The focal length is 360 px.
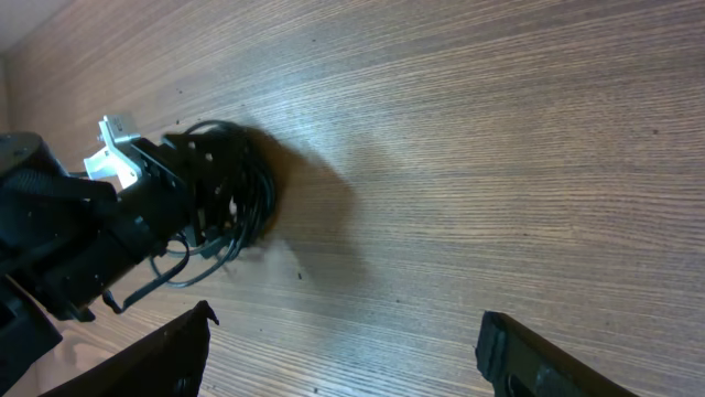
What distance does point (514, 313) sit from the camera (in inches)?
10.46

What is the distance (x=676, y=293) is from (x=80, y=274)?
1.264 ft

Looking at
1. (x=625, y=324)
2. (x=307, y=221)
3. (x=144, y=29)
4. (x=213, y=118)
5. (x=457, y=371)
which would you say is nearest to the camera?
(x=625, y=324)

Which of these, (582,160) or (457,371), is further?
(457,371)

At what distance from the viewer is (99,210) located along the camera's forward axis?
0.860 feet

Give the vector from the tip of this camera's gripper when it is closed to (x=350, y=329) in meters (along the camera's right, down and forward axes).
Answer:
(0.002, 0.091, 0.248)

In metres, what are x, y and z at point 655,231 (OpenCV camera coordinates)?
(0.191, 0.021, 0.220)

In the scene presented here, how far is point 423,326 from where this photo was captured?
30.4cm

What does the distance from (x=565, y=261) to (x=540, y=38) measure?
156 mm

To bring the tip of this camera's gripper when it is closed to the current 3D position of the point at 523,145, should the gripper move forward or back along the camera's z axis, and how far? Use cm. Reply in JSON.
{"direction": "forward", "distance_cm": 16.0}

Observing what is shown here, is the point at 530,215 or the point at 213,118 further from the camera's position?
the point at 213,118

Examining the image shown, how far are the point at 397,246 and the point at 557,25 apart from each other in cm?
20.1

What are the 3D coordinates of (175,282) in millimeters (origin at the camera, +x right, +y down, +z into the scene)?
(-238, 117, 488)

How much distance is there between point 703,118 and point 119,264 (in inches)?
15.41

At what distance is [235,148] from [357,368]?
24.2 centimetres

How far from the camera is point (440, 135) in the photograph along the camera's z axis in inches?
11.26

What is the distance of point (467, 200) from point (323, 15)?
0.711ft

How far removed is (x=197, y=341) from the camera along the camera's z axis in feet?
0.286

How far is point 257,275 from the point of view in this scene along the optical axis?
1.325 feet

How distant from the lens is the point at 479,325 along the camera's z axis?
280mm

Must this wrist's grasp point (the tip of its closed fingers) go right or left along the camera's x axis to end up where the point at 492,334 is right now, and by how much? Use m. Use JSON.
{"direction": "right", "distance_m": 0.036}

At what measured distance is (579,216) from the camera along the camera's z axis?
0.240 m

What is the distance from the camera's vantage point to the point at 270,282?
39.4 centimetres

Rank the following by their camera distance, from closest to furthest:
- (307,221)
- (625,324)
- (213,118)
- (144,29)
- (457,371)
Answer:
(625,324) < (457,371) < (307,221) < (213,118) < (144,29)

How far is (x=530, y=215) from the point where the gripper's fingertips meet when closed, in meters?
0.209

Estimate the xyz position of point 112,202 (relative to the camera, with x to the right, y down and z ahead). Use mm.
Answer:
(-178, 4, 267)
